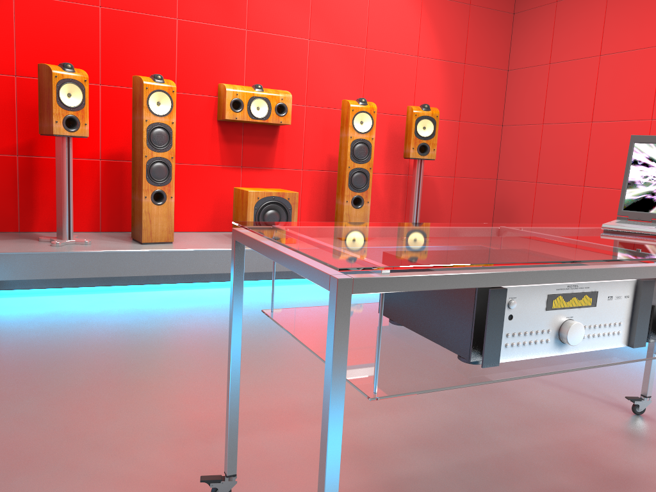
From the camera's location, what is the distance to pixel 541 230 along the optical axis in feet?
4.89

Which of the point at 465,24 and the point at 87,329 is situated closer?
the point at 87,329

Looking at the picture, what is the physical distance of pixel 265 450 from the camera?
1649 mm

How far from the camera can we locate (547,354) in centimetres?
108

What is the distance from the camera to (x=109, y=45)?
12.5ft

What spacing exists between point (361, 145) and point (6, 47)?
7.83 ft

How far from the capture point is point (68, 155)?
11.0ft

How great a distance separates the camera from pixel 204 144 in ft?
13.7

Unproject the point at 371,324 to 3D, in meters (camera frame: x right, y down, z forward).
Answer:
(0.10, 0.18, 1.28)

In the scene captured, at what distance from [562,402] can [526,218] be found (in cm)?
318

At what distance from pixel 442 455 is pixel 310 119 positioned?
3285mm

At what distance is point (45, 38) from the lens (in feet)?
11.9

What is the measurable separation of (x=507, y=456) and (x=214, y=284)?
2.41 m

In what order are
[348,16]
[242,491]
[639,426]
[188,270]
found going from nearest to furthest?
1. [242,491]
2. [639,426]
3. [188,270]
4. [348,16]

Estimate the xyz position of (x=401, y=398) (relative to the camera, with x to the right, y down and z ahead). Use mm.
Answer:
(270, 554, 2070)

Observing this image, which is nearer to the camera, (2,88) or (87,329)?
(87,329)

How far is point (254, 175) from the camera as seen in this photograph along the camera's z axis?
437cm

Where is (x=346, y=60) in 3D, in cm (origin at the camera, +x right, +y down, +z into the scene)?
(15, -148, 454)

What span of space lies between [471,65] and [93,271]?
11.9 ft

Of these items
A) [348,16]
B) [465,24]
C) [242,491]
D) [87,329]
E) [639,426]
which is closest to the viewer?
[242,491]

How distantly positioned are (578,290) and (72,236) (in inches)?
122

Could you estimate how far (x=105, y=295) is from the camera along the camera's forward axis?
3.25 metres

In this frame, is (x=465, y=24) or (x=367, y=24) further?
(x=465, y=24)
